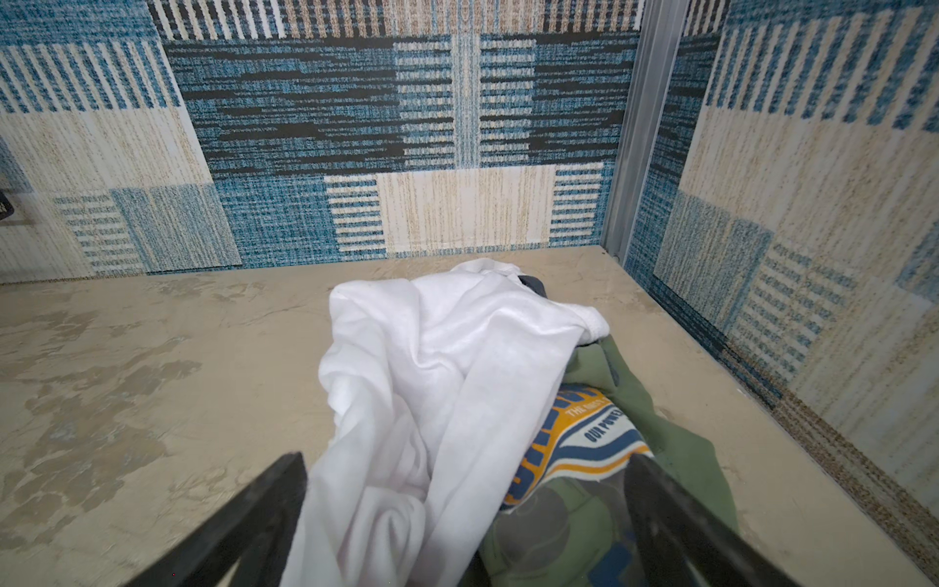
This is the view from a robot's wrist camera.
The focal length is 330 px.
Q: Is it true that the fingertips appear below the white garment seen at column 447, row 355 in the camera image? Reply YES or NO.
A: YES
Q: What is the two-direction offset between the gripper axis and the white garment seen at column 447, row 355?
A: 0.9 centimetres left / 4.6 centimetres down
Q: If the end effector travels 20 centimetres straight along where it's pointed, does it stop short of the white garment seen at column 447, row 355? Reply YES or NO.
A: NO
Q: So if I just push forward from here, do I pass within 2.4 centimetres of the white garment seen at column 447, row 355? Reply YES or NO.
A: NO
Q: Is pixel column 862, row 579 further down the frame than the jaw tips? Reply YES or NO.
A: YES
